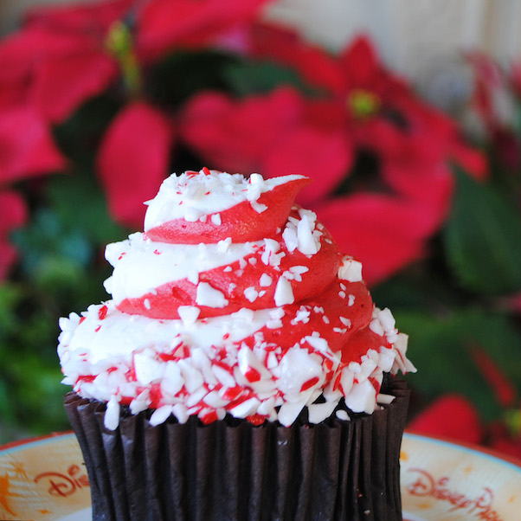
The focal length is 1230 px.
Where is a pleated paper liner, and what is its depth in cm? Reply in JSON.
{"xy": [244, 465], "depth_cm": 26.7}
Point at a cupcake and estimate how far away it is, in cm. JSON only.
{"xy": [236, 366], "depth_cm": 25.8}
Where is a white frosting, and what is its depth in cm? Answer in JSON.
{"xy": [226, 340], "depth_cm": 26.1}
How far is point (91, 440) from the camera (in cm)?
27.0
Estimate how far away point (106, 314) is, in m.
0.277
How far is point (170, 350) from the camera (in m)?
0.260
